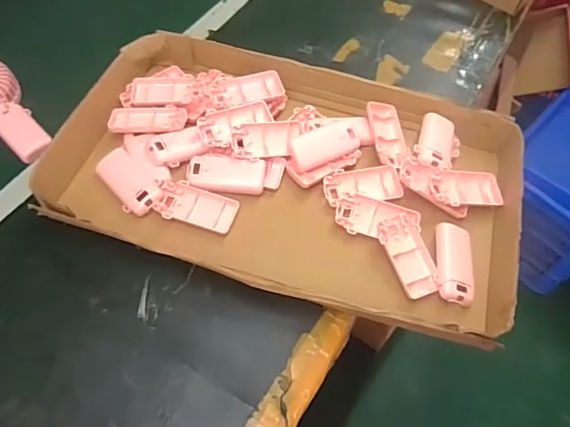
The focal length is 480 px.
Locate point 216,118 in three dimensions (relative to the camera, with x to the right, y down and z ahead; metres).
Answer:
(-0.086, -0.120, 0.600)

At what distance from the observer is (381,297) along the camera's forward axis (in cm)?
51.8

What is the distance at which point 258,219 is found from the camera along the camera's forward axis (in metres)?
0.559

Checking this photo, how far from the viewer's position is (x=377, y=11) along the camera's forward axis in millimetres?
792

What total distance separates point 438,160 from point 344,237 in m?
0.152

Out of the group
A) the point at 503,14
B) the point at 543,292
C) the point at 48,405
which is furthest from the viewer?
the point at 543,292

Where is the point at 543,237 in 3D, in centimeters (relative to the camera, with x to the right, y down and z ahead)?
(66.6, 6.2, 122.2)

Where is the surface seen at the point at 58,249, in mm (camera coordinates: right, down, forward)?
(-252, 40, 531)

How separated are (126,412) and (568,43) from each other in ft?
4.482

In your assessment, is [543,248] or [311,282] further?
[543,248]

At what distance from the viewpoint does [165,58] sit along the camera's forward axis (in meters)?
0.677

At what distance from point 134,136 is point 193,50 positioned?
15.5 centimetres

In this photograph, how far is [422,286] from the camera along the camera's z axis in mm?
517

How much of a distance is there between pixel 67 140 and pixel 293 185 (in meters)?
0.273

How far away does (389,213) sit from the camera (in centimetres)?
55.6

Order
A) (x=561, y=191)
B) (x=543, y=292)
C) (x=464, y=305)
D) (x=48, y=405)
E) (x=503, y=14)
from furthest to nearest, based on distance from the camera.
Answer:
(x=543, y=292), (x=561, y=191), (x=503, y=14), (x=464, y=305), (x=48, y=405)

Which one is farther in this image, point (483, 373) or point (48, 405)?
point (483, 373)

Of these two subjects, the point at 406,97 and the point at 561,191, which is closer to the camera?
the point at 406,97

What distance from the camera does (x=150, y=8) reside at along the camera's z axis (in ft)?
2.733

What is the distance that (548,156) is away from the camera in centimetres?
127.4

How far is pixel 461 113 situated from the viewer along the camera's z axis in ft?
2.063

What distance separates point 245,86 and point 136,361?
14.55 inches
